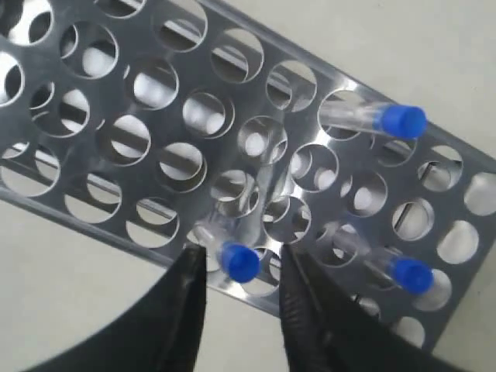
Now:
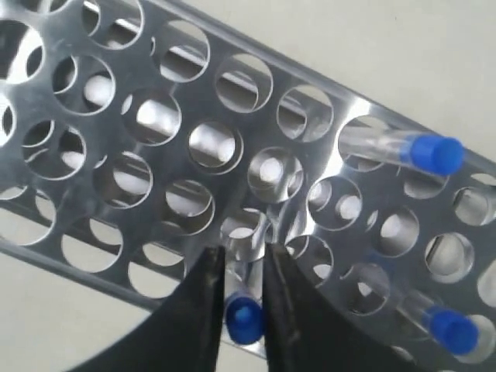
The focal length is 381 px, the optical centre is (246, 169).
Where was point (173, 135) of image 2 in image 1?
[170, 101]
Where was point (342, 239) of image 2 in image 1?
[319, 200]
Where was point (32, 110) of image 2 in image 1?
[39, 72]
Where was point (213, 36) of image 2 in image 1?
[211, 10]
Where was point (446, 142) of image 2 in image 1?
[411, 110]
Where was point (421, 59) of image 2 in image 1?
[397, 44]
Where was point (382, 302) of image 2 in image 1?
[352, 256]
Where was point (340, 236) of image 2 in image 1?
[318, 197]
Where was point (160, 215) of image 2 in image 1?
[156, 173]
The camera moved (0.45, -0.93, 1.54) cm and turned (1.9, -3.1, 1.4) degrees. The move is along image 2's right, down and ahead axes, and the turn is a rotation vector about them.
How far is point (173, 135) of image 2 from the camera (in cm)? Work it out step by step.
Match in image 1: (170, 101)
Lens distortion: small
Without the rotation = (170, 101) rotated by (-1.9, 3.1, -1.4) degrees = (190, 116)
Parallax in y = 116 − 135 = -19 px
Pixels from centre = 116 − 169 = -53 px
Depth = (focal length × move down − pixels from centre × move ahead) ÷ parallax = (381 × (-0.93) − (-53) × 1.54) ÷ (-19) = (-354.33 − (-81.62)) ÷ (-19) = -272.71 ÷ (-19) = 14.4 cm
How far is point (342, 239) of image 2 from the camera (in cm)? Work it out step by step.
Match in image 1: (319, 200)
Lens distortion: small
Without the rotation = (319, 200) rotated by (-1.9, 3.1, -1.4) degrees = (342, 211)
Parallax in y = 211 − 239 = -28 px
Pixels from centre = 211 − 169 = 42 px
Depth = (focal length × move down − pixels from centre × move ahead) ÷ parallax = (381 × (-0.93) − 42 × 1.54) ÷ (-28) = (-354.33 − 64.68) ÷ (-28) = -419.01 ÷ (-28) = 15.0 cm
